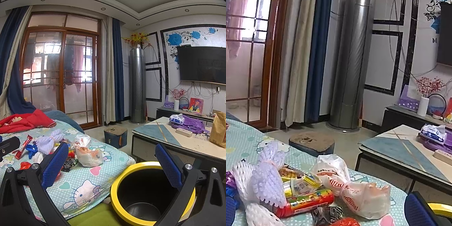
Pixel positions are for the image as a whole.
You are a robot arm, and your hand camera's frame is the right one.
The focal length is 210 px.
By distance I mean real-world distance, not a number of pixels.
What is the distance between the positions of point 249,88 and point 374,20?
1797mm

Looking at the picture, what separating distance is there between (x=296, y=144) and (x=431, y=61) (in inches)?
70.95

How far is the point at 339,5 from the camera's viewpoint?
2.481m

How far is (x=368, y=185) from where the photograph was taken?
281 millimetres

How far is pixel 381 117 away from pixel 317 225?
250.1 centimetres

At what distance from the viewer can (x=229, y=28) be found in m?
1.698

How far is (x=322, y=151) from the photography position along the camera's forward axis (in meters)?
1.366

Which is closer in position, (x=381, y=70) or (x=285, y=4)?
(x=285, y=4)

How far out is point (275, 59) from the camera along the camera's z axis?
85.82 inches

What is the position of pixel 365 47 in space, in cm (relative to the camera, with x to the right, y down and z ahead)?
(33.7, -81.2, 245.8)

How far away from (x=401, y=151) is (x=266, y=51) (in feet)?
5.809

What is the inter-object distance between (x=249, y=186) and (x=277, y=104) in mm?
2059

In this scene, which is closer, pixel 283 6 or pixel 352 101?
pixel 283 6

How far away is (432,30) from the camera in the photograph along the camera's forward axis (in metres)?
2.165

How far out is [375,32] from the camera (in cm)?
258.5

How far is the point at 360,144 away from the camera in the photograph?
1.029 m

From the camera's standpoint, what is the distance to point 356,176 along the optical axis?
0.425m

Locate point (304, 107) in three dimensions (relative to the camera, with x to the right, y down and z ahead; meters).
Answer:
(-0.382, -0.061, 2.273)

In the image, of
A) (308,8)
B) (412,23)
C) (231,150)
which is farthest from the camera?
(412,23)

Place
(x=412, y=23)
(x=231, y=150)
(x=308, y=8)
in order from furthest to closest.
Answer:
1. (x=412, y=23)
2. (x=308, y=8)
3. (x=231, y=150)

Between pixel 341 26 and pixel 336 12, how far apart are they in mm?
204

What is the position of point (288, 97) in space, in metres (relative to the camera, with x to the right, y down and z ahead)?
(-0.545, -0.169, 2.208)
